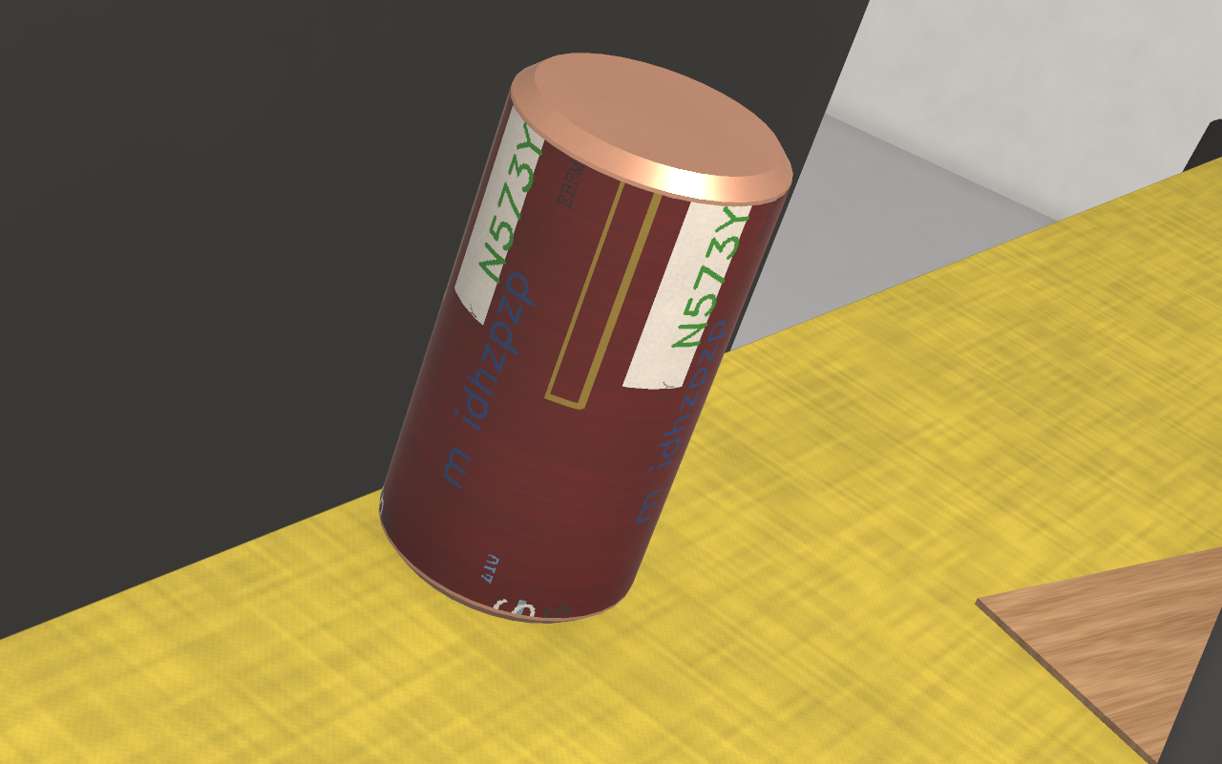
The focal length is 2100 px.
> Please estimate how far the spot at (71, 287) lies from the can @ (579, 334).
A. 34.6 cm
B. 53.8 cm
C. 22.2 cm
A.
> Tell me if the can @ (579, 334) is beyond 30 cm from the camera.
A. No
B. Yes
B.
> What distance is the spot at (543, 502) from the camera at?
A. 13.5 cm
B. 47.8 cm
C. 7.2 cm
D. 25.4 cm
B.
> Please tell me the depth of the spot at (606, 567) as seen from the camera.
A. 28.9 cm
B. 49.5 cm
C. 85.0 cm
D. 145.9 cm
B.
> Camera-wise, the spot at (663, 478) or the spot at (148, 423), which is closer?
A. the spot at (148, 423)
B. the spot at (663, 478)
B.
